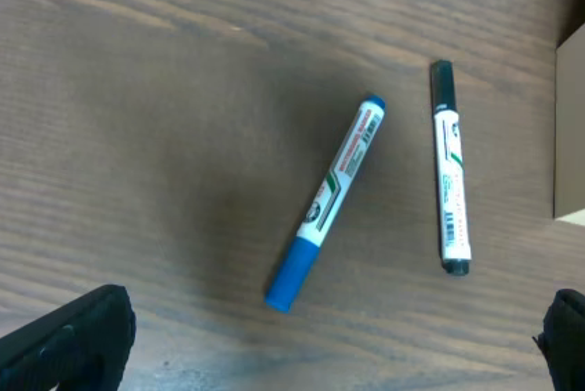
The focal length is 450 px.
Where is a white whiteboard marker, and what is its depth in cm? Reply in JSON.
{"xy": [337, 181], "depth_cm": 25.9}
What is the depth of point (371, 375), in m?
0.240
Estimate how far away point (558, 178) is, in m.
0.295
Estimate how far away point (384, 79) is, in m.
0.306
